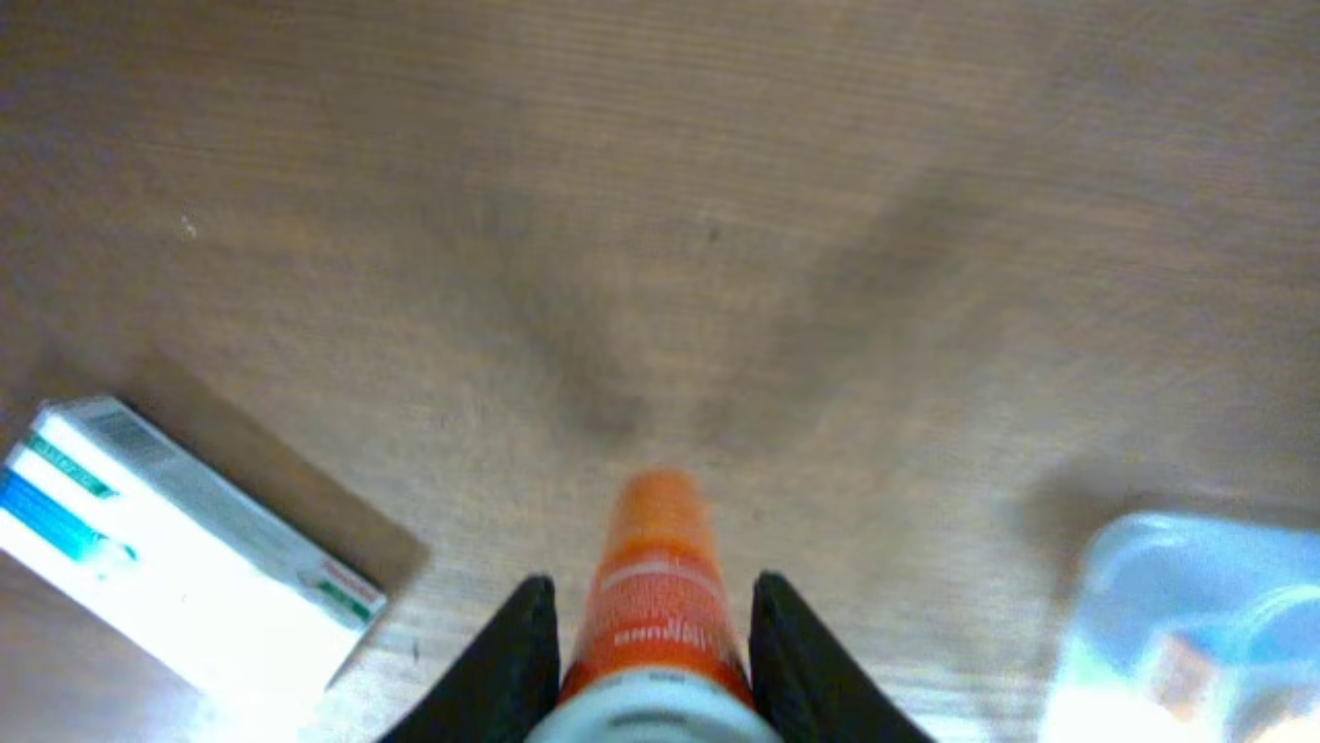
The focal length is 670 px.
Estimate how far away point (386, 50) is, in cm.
22.0
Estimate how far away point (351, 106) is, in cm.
22.3
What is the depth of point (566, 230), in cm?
22.3
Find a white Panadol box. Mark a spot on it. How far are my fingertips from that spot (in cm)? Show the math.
Where the fingertips would meet: at (656, 610), depth ≈ 9.5 cm
White Panadol box: at (130, 525), depth ≈ 21.4 cm
Ahead = object depth - fingertip depth = 21.4 - 9.5 = 11.9 cm
Right of the fingertips ≈ -17.1 cm
Down from the fingertips ≈ 1.6 cm
Total distance = √(ahead² + right² + down²) = √(11.9² + (-17.1)² + 1.6²) = 20.9 cm
